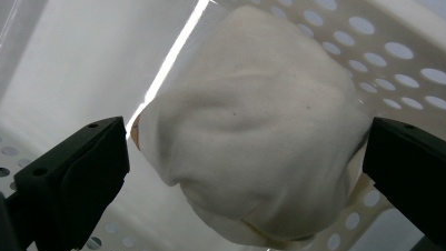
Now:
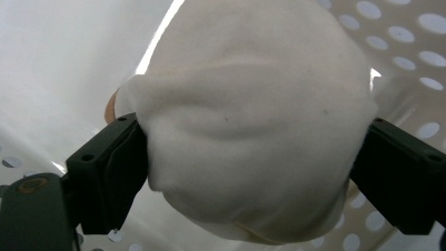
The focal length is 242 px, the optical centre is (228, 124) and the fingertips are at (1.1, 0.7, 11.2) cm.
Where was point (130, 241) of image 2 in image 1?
[141, 247]
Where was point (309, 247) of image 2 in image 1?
[301, 249]
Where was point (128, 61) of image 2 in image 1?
[140, 87]
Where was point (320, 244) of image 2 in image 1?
[310, 246]
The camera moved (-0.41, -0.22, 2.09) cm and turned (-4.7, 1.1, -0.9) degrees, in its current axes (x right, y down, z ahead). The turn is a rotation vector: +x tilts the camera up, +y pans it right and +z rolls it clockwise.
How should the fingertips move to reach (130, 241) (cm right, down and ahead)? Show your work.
Same point in image 1: (141, 247)
Lens distortion: small
Corrected for the turn = (141, 247) rotated by (4.7, -1.1, 0.9) degrees = (137, 222)
Parallax in y = 222 − 241 = -19 px
Pixels from centre = 222 − 124 = 98 px
Depth = (focal length × move down − pixels from centre × move ahead) / parallax = (242 × (-0.22) − 98 × 2.09) / (-19) = (-53.24 − 204.82) / (-19) = -258.06 / (-19) = 13.6 cm
Right of the camera = (x − centre x) × depth / focal length = (130 − 228) × 13.6 / 242 = -5.5 cm
Down from the camera = (y − centre y) × depth / focal length = (241 − 124) × 13.6 / 242 = 6.6 cm
Offset = (right, down, depth) − fingertips = (-5.5, 6.6, 13.6) − (1.1, 0.7, 11.2) = (-6.6, 5.9, 2.4) cm
Between the fingers? no
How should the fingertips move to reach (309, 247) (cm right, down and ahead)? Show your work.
Same point in image 1: (301, 249)
Lens distortion: small
Corrected for the turn = (301, 249) rotated by (4.7, -1.1, 0.9) degrees = (292, 225)
Parallax in y = 225 − 247 = -22 px
Pixels from centre = 225 − 124 = 101 px
Depth = (focal length × move down − pixels from centre × move ahead) / parallax = (242 × (-0.22) − 101 × 2.09) / (-22) = (-53.24 − 211.09) / (-22) = -264.33 / (-22) = 12.0 cm
Right of the camera = (x − centre x) × depth / focal length = (309 − 228) × 12.0 / 242 = 4.0 cm
Down from the camera = (y − centre y) × depth / focal length = (247 − 124) × 12.0 / 242 = 6.1 cm
Offset = (right, down, depth) − fingertips = (4.0, 6.1, 12.0) − (1.1, 0.7, 11.2) = (2.9, 5.4, 0.8) cm
Between the fingers? no
